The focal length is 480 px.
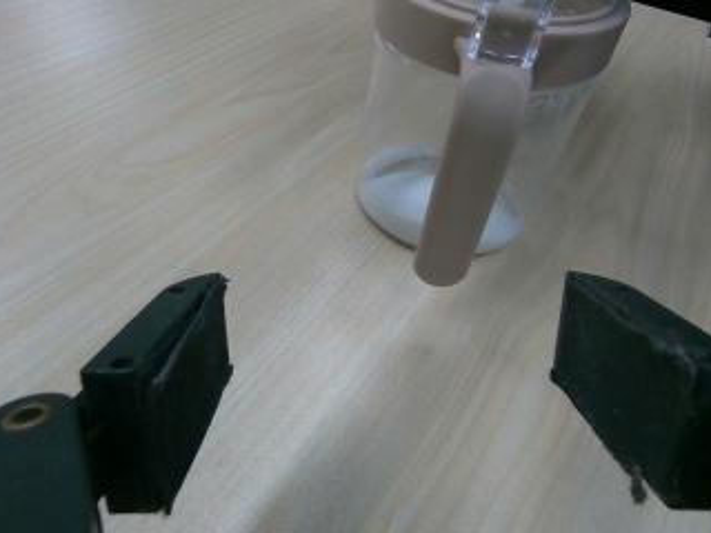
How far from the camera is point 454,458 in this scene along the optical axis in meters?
0.145

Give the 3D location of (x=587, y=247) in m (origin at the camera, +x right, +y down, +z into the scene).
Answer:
(0.102, -0.008, 0.211)

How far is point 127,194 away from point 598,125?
0.257m

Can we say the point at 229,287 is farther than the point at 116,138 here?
No

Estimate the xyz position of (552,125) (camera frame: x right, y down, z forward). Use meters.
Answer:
(0.066, -0.047, 0.162)

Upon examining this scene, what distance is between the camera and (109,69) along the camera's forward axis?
0.275 m

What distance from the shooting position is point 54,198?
0.664 feet

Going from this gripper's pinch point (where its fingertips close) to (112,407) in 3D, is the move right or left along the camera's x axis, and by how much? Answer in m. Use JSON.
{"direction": "left", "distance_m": 0.042}

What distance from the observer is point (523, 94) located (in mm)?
117

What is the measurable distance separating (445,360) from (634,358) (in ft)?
0.309

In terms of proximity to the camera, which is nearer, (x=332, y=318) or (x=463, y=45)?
(x=463, y=45)

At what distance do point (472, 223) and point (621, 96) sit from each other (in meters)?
0.236

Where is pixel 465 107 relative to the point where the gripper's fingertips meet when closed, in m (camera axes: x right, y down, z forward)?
(0.018, -0.047, 0.006)

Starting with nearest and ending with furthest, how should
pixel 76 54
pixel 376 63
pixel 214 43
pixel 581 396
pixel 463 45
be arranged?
pixel 581 396
pixel 463 45
pixel 376 63
pixel 76 54
pixel 214 43

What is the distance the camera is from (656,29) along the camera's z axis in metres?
0.389

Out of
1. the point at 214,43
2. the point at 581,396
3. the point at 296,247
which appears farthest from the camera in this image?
the point at 214,43

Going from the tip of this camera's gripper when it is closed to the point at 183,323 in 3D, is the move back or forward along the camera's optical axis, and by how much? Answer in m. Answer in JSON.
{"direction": "back", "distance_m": 0.035}

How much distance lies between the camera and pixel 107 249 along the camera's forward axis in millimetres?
187

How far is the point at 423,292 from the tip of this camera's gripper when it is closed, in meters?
0.075

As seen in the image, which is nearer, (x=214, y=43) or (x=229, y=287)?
(x=229, y=287)

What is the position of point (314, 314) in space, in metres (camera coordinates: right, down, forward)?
(-0.015, 0.017, 0.176)

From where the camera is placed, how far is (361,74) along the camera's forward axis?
11.71 inches

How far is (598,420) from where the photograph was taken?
85mm

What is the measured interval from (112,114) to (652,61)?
363 millimetres

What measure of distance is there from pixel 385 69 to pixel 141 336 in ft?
0.413

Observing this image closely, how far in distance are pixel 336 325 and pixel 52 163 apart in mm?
153

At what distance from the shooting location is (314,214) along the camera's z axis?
210 mm
